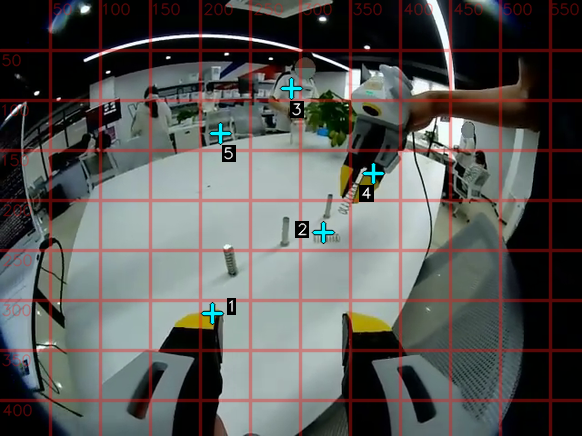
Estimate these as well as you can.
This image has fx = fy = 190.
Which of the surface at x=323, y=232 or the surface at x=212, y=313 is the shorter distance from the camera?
the surface at x=212, y=313
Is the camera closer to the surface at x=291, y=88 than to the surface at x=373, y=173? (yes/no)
no
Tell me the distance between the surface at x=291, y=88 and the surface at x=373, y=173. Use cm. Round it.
around 154 cm
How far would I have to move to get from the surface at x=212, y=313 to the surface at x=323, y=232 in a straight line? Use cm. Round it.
around 32 cm
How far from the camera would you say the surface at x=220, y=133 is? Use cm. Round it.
around 270 cm
